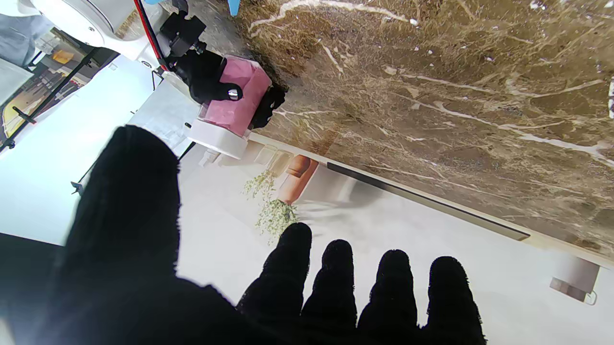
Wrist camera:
What's the camera depth reading for the spot at pixel (471, 86), in metres? Number only. 0.236
Depth to the spot at pixel (238, 151), please. Use metres. Number only. 0.396
Straight-line distance, the spot at pixel (434, 44) to the spot at pixel (238, 151), in metres? Number only. 0.287
What's the range from the camera to the spot at pixel (490, 116), in metres? Number only. 0.254
how far apart the spot at pixel (324, 168) and the spot at pixel (395, 81)
Use metres. Number only. 0.486
